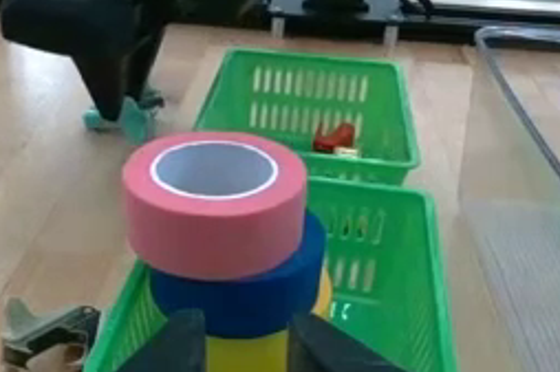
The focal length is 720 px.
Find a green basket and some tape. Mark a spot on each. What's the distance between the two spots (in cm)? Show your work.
Green basket: at (380, 216), depth ≈ 32.6 cm
Tape: at (214, 181), depth ≈ 23.6 cm
Difference across the image ≈ 8.0 cm
Depth difference = 32.6 - 23.6 = 9.0 cm
Straight-line distance = √(difference across the image² + depth difference²) = √(8.0² + 9.0²) = 12.0 cm
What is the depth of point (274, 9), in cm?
68.7
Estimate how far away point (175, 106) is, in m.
0.537
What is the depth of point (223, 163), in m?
0.240
